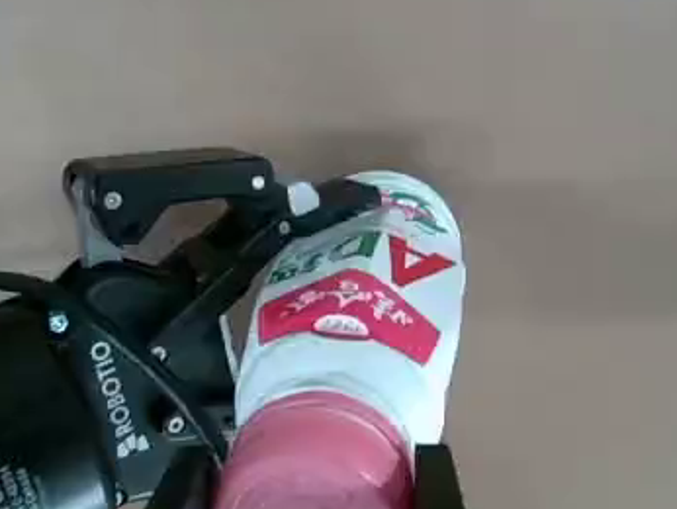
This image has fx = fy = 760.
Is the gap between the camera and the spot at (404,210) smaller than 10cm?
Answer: No.
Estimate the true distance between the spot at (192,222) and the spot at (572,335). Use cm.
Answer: 17.1cm.
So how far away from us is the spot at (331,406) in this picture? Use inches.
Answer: 6.1in.
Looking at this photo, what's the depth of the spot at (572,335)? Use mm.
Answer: 334mm.
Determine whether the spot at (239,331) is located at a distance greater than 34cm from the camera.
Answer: No.
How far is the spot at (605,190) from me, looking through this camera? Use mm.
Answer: 315mm.
